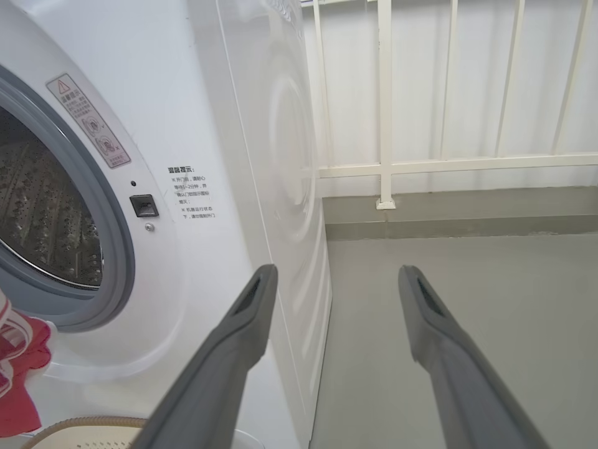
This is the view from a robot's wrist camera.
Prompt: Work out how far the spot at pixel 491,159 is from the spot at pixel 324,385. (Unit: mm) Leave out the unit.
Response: 1026

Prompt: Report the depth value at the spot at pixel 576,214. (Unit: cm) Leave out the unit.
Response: 97.2

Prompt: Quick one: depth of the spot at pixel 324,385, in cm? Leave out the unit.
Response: 61.8

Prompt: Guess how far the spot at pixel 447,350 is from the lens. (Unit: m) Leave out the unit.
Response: 0.069

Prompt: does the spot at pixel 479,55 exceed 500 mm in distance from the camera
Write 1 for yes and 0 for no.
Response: 1

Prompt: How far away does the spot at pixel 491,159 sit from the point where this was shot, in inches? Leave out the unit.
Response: 43.9

